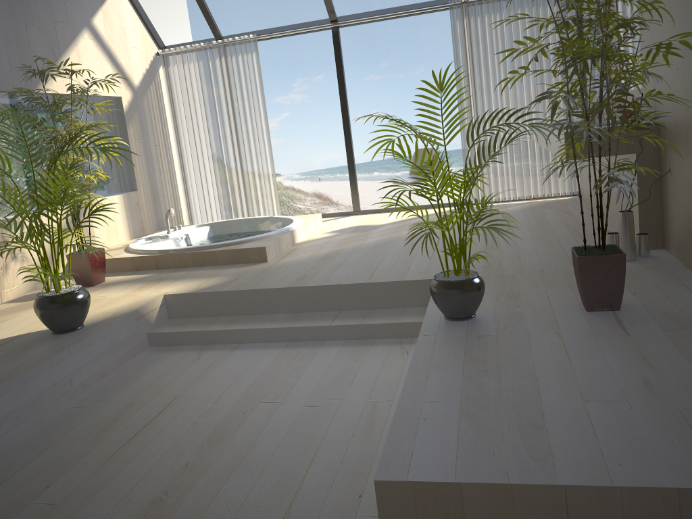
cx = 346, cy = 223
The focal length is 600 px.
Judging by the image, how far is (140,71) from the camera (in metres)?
6.46

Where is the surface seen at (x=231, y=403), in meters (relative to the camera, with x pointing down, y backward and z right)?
(0.85, -2.83, -0.54)

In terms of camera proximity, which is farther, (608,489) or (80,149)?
(80,149)

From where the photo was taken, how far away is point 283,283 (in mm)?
3951

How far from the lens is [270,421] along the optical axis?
261cm

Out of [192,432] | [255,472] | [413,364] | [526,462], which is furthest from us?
[192,432]

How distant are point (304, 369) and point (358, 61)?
14.3 m

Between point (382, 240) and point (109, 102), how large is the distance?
123 inches

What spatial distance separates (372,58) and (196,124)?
10.4 meters

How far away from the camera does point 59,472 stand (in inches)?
93.9

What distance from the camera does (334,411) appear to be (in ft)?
8.62

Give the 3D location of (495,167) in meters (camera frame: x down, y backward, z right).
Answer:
(-0.58, -6.21, 1.55)

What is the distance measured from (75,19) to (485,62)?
3.95 metres

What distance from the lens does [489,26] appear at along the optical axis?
5991 mm

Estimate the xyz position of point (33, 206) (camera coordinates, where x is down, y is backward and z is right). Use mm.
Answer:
(-99, -3454, -1804)

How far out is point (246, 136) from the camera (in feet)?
22.3

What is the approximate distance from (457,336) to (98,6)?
16.6 feet

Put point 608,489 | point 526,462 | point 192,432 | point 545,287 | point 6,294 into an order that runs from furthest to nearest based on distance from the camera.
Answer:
point 6,294, point 545,287, point 192,432, point 526,462, point 608,489

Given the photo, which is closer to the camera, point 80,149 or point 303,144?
point 80,149

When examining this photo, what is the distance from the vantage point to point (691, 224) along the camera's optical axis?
310cm

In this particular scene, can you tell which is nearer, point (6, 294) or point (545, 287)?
point (545, 287)

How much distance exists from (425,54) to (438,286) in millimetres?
14382

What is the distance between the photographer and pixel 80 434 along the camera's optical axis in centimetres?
270
